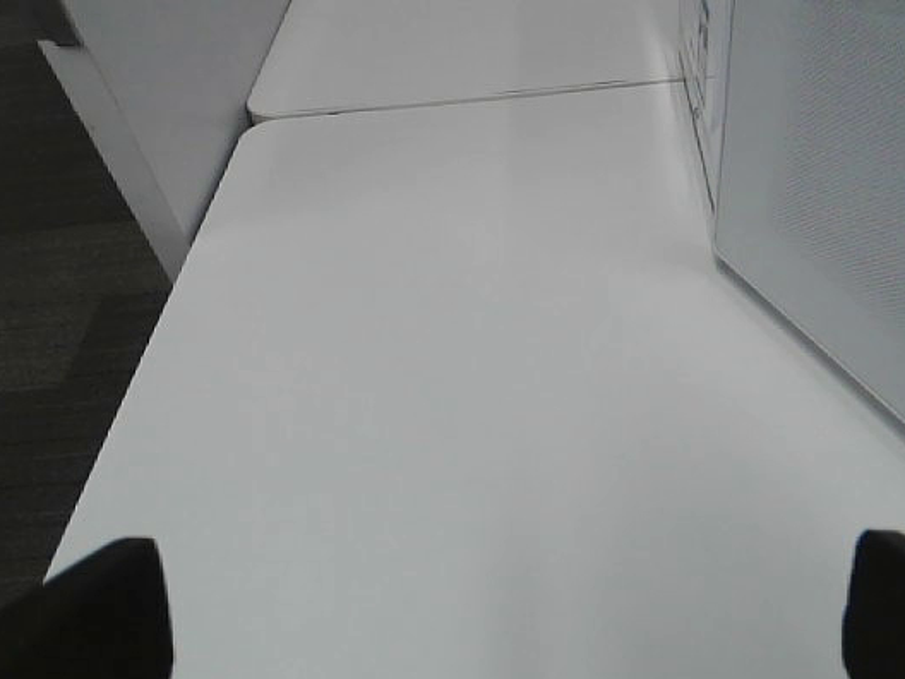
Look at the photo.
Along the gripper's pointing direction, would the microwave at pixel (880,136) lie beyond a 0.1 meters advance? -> Yes.
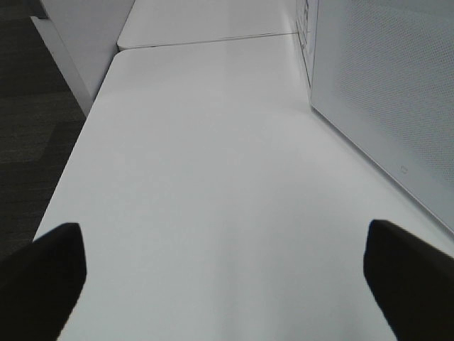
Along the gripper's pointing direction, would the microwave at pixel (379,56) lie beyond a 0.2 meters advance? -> Yes.
